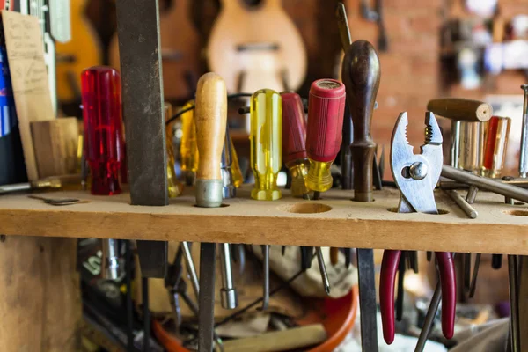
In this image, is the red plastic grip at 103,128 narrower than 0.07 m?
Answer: yes
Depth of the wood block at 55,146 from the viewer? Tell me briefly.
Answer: The wood block at 55,146 sits 0.737 m from the camera.
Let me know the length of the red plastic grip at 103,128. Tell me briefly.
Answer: Along its longest axis, the red plastic grip at 103,128 measures 0.122 m.
